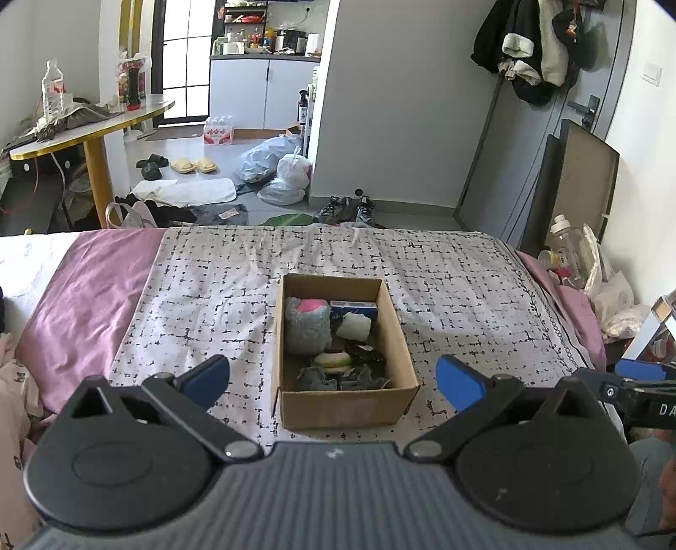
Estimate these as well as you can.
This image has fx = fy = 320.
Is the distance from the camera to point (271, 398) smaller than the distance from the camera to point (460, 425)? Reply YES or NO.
NO
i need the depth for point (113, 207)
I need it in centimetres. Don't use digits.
Eighty-four centimetres
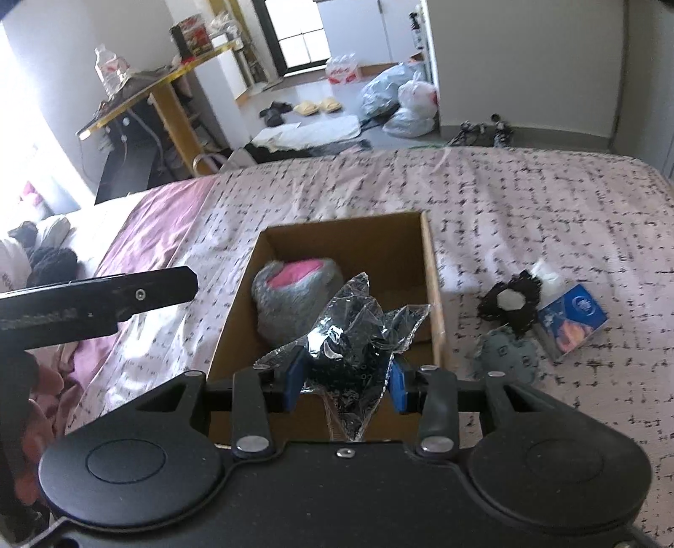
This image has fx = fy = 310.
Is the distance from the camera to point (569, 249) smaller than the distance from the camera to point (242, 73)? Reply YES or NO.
YES
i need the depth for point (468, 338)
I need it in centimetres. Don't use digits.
Twenty-eight centimetres
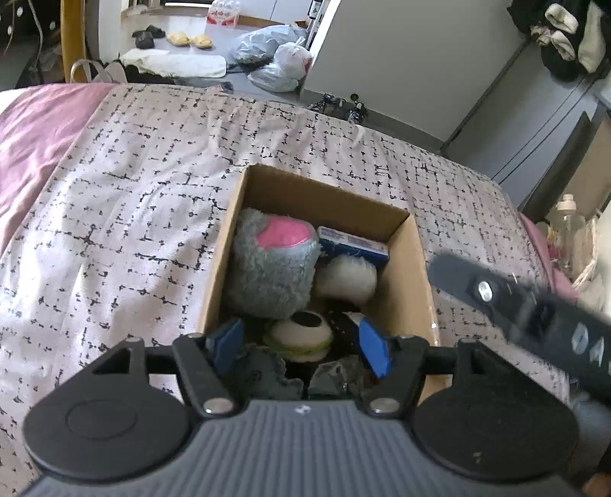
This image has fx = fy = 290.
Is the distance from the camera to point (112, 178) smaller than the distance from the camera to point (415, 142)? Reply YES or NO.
YES
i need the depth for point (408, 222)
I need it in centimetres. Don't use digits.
Twenty-four centimetres
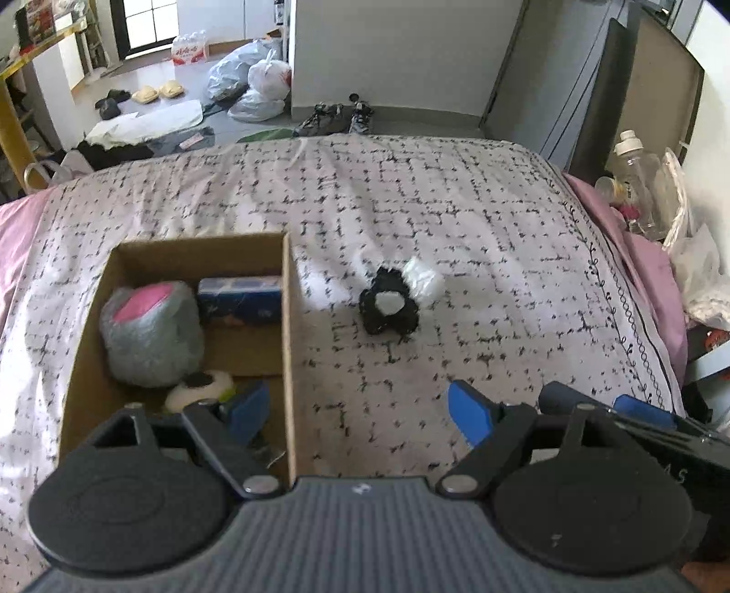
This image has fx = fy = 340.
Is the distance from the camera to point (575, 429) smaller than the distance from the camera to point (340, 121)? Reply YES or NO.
YES
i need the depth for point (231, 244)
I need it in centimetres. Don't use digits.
Twenty-four centimetres
